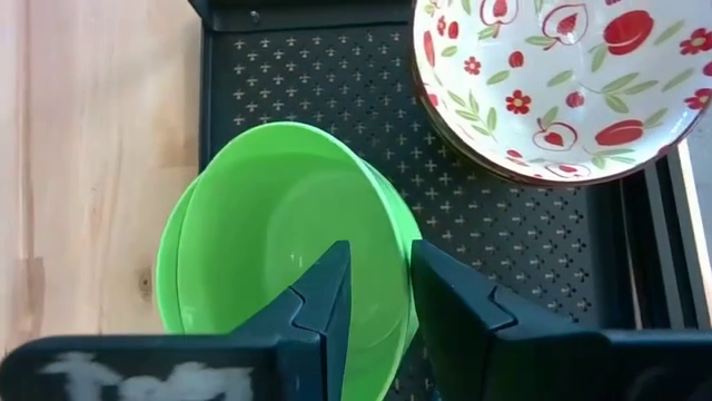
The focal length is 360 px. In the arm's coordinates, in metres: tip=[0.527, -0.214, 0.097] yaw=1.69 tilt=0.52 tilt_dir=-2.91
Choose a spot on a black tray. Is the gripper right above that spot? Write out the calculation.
Black tray: at (305, 59)
Spot straight below the gripper: (384, 258)
Gap right in the picture ~ -0.046 m
Gap up in the picture ~ 0.118 m
Picture right, in the arm's axes = (cos(yaw), sin(yaw)) = (cos(1.69), sin(1.69)) = (-0.119, 0.993)
Picture up, in the arm's axes = (-sin(yaw), cos(yaw)) = (-0.993, -0.119)
Move = gap right * picture right + gap up * picture up = -0.046 * (-0.119, 0.993) + 0.118 * (-0.993, -0.119) = (-0.112, -0.060) m
Goal = tip + move = (0.527, -0.214) + (-0.112, -0.060) = (0.415, -0.274) m
Distance to move = sqrt((-0.112)**2 + (-0.060)**2) = 0.127 m
Lined up (within 0.02 m)? 0.127 >= 0.02, so no
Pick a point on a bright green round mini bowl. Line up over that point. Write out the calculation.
Bright green round mini bowl: at (287, 195)
Spot straight below the gripper: (384, 258)
Gap right in the picture ~ -0.050 m
Gap up in the picture ~ 0.032 m
Picture right, in the arm's axes = (cos(yaw), sin(yaw)) = (cos(1.69), sin(1.69)) = (-0.119, 0.993)
Picture up, in the arm's axes = (-sin(yaw), cos(yaw)) = (-0.993, -0.119)
Move = gap right * picture right + gap up * picture up = -0.050 * (-0.119, 0.993) + 0.032 * (-0.993, -0.119) = (-0.026, -0.053) m
Goal = tip + move = (0.527, -0.214) + (-0.026, -0.053) = (0.501, -0.267) m
Distance to move = sqrt((-0.026)**2 + (-0.053)**2) = 0.059 m
Lined up already (within 0.02 m)? 0.059 >= 0.02, so no
